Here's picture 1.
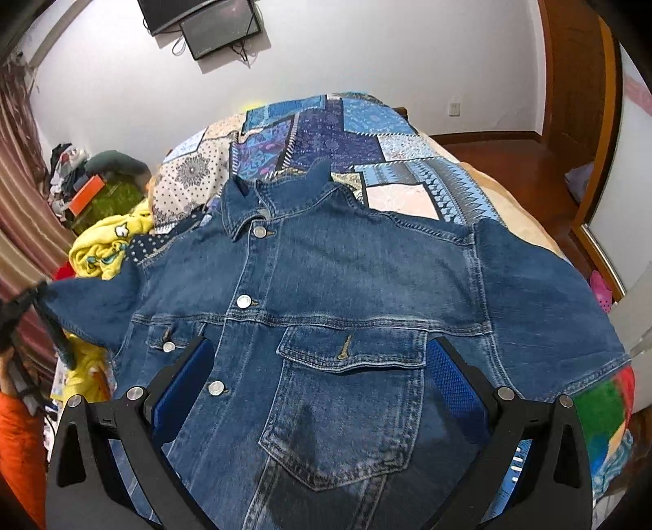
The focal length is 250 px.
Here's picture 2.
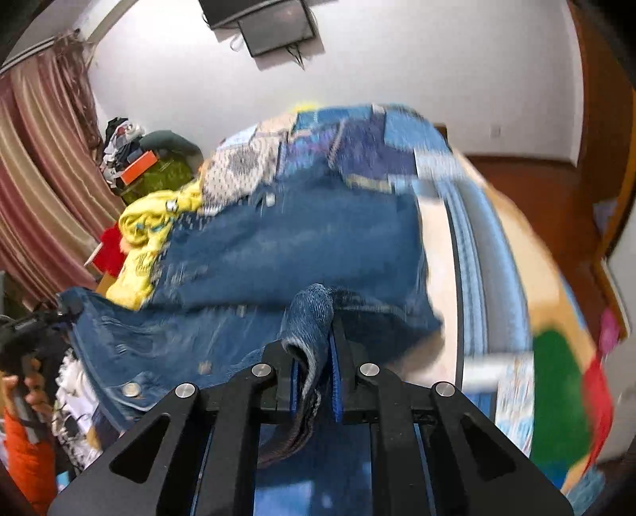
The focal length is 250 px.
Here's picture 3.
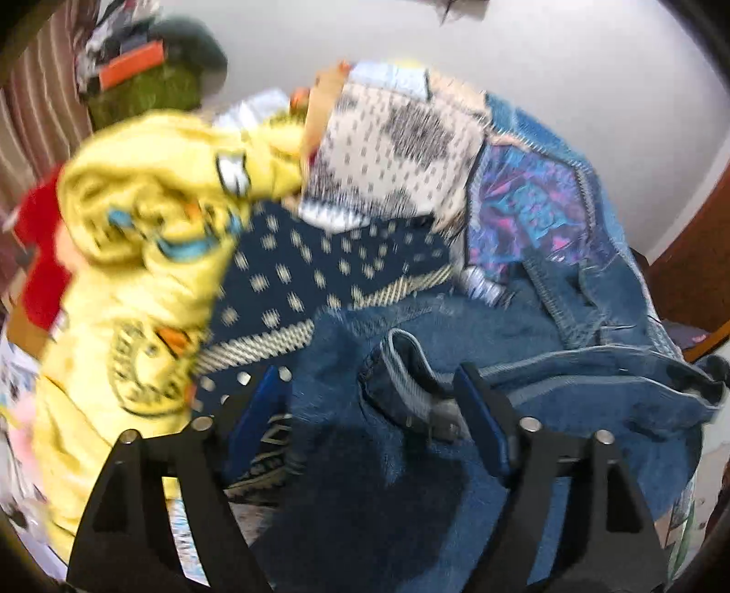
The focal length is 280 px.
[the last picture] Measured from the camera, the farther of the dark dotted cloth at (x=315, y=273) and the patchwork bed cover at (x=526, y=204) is the patchwork bed cover.
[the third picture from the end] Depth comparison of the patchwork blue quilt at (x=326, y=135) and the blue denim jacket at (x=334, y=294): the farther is the patchwork blue quilt.
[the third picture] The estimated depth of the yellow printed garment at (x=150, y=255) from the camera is 17.3 cm.
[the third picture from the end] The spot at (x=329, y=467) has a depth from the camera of 12.9 cm.
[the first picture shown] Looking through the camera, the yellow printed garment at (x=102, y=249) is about 45.9 cm away.
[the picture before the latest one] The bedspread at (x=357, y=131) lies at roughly 57.1 cm from the camera.
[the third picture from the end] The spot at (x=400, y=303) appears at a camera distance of 23.0 cm.
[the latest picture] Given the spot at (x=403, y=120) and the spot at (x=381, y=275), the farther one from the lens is the spot at (x=403, y=120).
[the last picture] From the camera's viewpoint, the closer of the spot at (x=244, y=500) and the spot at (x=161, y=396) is the spot at (x=244, y=500).
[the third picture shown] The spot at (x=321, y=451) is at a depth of 14.0 cm.
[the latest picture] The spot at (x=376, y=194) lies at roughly 32.1 cm from the camera.
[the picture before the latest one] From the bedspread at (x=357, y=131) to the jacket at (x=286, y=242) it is 41.5 cm.
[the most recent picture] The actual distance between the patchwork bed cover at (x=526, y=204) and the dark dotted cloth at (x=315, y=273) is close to 30.8 cm.
